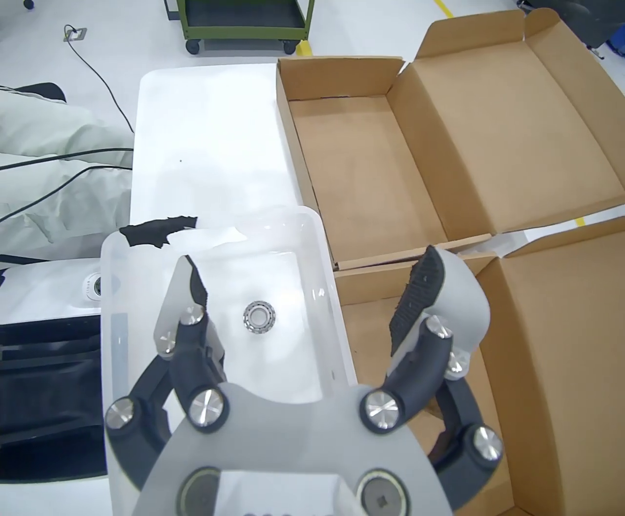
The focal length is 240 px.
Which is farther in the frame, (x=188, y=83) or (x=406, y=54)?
(x=406, y=54)

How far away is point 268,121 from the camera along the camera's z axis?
370 mm

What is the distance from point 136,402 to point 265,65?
0.51m

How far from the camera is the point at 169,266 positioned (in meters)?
0.28

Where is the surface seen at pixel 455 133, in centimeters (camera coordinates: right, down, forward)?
(21.1, -16.2, 31.4)

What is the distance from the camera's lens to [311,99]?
0.39m

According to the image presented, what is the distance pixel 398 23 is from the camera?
1468 mm

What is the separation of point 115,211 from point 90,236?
0.14 meters

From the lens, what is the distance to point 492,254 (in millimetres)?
263

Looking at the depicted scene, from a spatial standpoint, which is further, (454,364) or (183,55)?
(183,55)

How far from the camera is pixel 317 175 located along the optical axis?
345mm

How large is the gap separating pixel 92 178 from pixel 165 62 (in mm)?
1116

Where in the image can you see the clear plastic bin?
(332,293)

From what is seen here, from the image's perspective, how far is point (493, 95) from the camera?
1.047 ft

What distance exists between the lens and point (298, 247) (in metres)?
0.30

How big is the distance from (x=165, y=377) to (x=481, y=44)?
56.6 centimetres

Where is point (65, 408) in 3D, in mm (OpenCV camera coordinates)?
(-511, 341, 445)

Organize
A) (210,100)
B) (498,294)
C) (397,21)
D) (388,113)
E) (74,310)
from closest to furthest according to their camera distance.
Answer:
(498,294)
(210,100)
(388,113)
(74,310)
(397,21)
